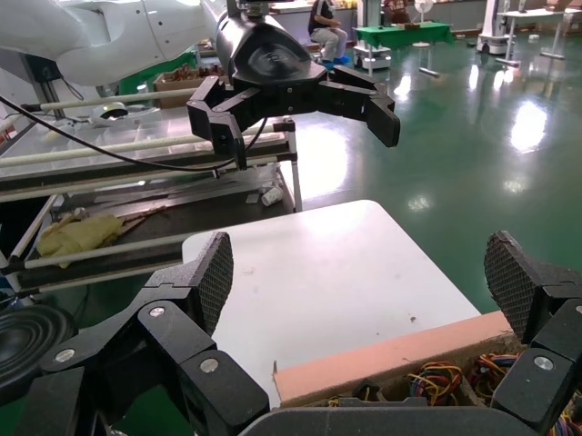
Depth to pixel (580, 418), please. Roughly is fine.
roughly 0.34m
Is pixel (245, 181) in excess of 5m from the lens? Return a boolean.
false
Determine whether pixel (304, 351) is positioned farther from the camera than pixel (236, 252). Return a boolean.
false
